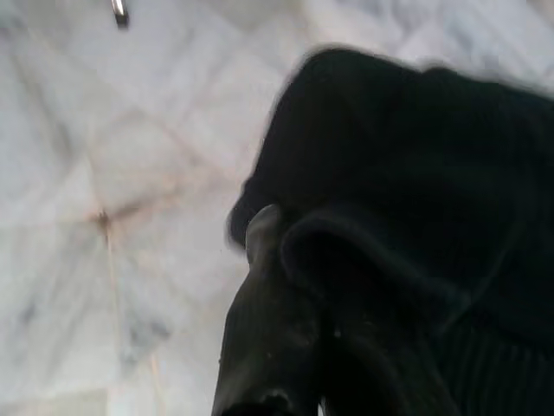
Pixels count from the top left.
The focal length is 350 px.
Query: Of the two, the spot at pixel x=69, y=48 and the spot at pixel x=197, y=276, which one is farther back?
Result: The spot at pixel x=69, y=48
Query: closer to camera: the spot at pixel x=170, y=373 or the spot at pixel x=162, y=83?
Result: The spot at pixel x=170, y=373
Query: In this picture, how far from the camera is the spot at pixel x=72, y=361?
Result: Approximately 0.636 meters
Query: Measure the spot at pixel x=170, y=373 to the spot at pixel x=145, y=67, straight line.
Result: Approximately 0.642 meters
